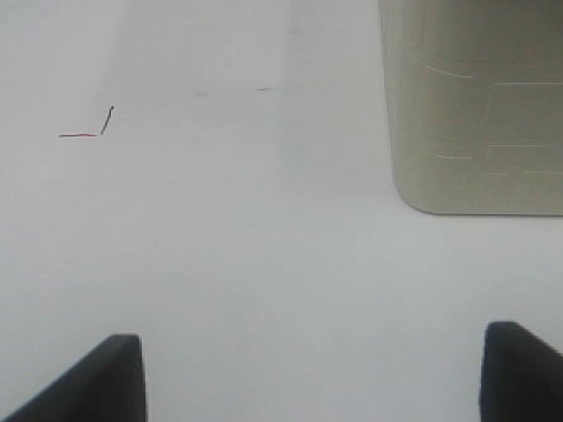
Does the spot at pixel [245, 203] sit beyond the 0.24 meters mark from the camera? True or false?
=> true
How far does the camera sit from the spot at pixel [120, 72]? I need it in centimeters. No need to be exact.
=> Depth: 57 centimeters.
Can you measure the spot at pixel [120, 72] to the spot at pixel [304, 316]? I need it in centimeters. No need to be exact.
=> Around 30 centimeters.
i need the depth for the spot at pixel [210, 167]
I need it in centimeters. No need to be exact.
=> About 49 centimeters from the camera.
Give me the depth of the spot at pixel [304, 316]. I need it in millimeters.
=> The camera is 404 millimeters from the spot at pixel [304, 316].
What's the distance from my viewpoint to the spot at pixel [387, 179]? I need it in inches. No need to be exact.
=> 19 inches, roughly.
